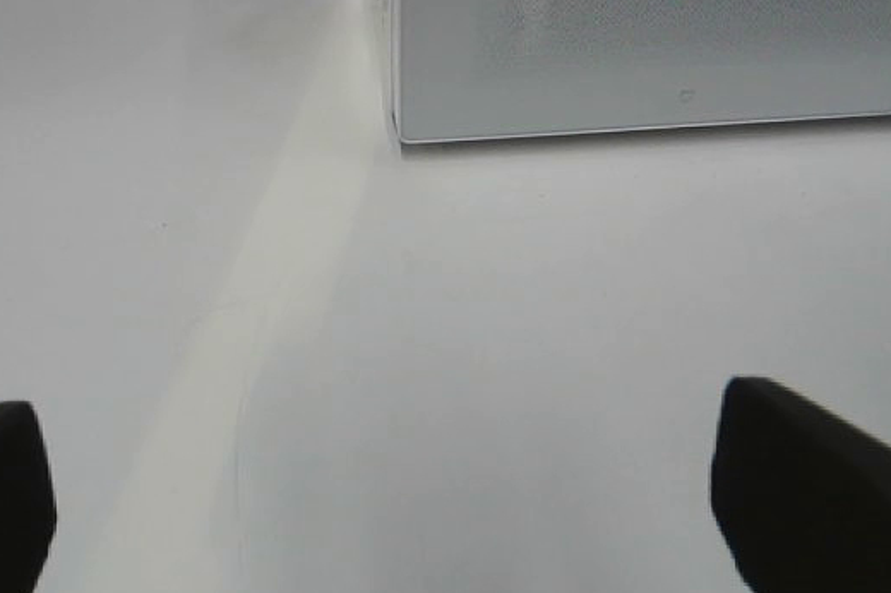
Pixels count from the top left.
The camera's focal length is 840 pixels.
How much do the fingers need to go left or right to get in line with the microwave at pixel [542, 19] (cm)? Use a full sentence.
The arm's lateral step to align the jaws with the microwave at pixel [542, 19] is 9.3 cm right.
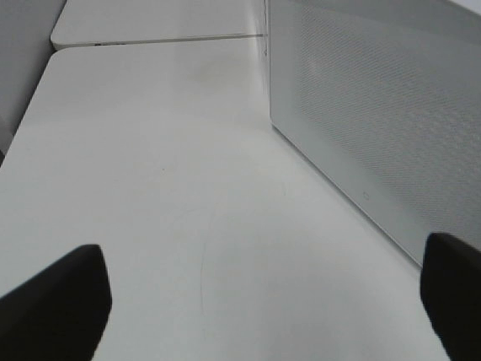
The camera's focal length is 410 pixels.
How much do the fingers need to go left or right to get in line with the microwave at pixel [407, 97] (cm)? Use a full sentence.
The arm's lateral step to align the jaws with the microwave at pixel [407, 97] is 11.2 cm right.
